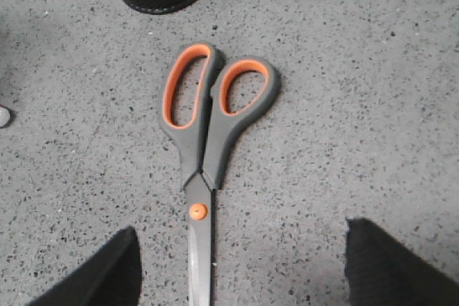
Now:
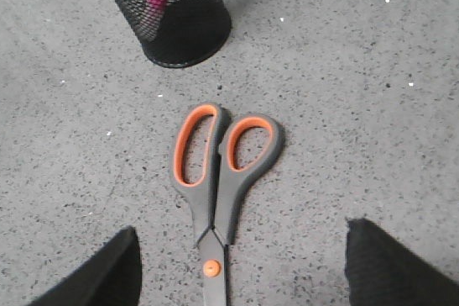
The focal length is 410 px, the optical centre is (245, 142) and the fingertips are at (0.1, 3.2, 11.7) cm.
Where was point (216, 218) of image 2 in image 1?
[205, 162]
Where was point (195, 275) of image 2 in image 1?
[180, 218]
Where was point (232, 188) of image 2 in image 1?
[222, 133]
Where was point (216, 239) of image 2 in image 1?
[204, 183]
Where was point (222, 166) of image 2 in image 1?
[214, 110]
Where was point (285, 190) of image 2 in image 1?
[278, 137]
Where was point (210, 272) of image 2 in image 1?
[196, 215]
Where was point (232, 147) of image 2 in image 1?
[225, 91]
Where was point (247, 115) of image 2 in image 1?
[243, 58]
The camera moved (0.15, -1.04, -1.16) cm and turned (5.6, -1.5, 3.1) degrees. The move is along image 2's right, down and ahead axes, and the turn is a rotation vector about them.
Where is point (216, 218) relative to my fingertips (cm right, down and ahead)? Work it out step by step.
Same point in image 1: (205, 162)
Lens distortion: small
With the camera's turn undone = (205, 162) rotated by (-5.6, 1.5, -3.1) degrees = (218, 204)
Parallax in y = 204 - 218 = -14 px
Pixels from centre = 204 - 142 = 62 px
Depth = (focal length * move down - pixels from centre * move ahead) / parallax = (410 * (-1.04) - 62 * (-1.16)) / (-14) = (-426.4 - (-71.92)) / (-14) = -354.48 / (-14) = 25.3 cm
Right of the camera = (x - centre x) * depth / focal length = (216 - 245) * 25.3 / 410 = -1.8 cm
Down from the camera = (y - centre y) * depth / focal length = (218 - 142) * 25.3 / 410 = 4.7 cm
Offset = (right, down, depth) - fingertips = (-1.8, 4.7, 25.3) - (0.1, 3.2, 11.7) = (-1.9, 1.5, 13.6) cm
Between the fingers? no
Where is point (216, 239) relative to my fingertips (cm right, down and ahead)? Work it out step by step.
Same point in image 1: (204, 183)
Lens distortion: small
With the camera's turn undone = (204, 183) rotated by (-5.6, 1.5, -3.1) degrees = (218, 226)
Parallax in y = 226 - 239 = -13 px
Pixels from centre = 226 - 142 = 84 px
Depth = (focal length * move down - pixels from centre * move ahead) / parallax = (410 * (-1.04) - 84 * (-1.16)) / (-13) = (-426.4 - (-97.44)) / (-13) = -328.96 / (-13) = 25.3 cm
Right of the camera = (x - centre x) * depth / focal length = (216 - 245) * 25.3 / 410 = -1.8 cm
Down from the camera = (y - centre y) * depth / focal length = (239 - 142) * 25.3 / 410 = 6.0 cm
Offset = (right, down, depth) - fingertips = (-1.8, 6.0, 25.3) - (0.1, 3.2, 11.7) = (-1.9, 2.8, 13.6) cm
Between the fingers? no
